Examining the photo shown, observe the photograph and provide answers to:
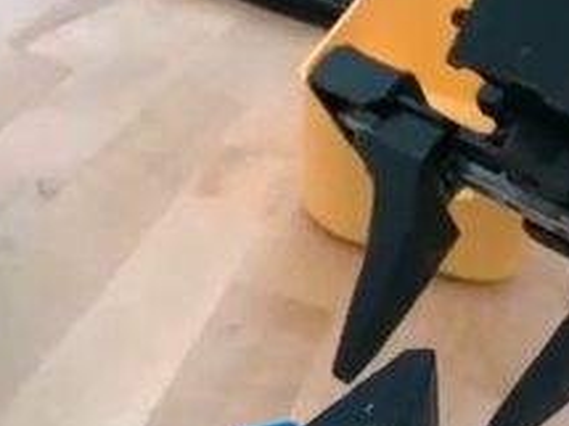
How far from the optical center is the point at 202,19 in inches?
23.29

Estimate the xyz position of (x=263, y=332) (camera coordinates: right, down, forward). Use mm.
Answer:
(-7, 51, 375)

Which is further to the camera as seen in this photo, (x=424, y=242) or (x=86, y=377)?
(x=86, y=377)

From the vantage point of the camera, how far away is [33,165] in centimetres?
44.1

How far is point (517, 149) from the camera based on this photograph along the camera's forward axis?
0.254m

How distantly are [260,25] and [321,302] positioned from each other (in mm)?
267

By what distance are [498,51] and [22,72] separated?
0.341 m

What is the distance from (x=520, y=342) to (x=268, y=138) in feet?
0.608

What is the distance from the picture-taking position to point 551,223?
26.4 centimetres

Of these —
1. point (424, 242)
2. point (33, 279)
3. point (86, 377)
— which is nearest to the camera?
point (424, 242)

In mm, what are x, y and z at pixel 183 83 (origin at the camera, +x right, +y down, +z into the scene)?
(-54, -74, 524)

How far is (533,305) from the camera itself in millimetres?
418

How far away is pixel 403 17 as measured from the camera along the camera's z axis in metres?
0.524

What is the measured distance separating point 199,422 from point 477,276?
6.21 inches

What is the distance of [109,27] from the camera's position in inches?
22.10

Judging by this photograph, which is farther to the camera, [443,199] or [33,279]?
[33,279]

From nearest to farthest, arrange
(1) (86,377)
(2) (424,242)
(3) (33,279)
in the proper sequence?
(2) (424,242) → (1) (86,377) → (3) (33,279)

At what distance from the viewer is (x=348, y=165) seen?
0.397 metres

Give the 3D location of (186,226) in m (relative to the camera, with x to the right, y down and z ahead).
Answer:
(-0.043, 0.007, 0.424)

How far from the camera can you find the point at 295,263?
0.415 meters

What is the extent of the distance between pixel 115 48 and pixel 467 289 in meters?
0.259

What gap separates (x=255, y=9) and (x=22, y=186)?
25.0cm
